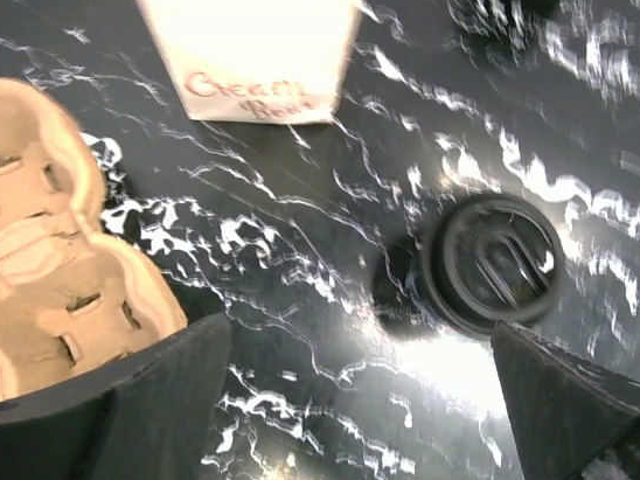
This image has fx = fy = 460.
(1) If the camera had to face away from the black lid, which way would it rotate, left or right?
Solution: Left.
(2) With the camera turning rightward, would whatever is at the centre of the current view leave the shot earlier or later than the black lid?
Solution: Earlier.
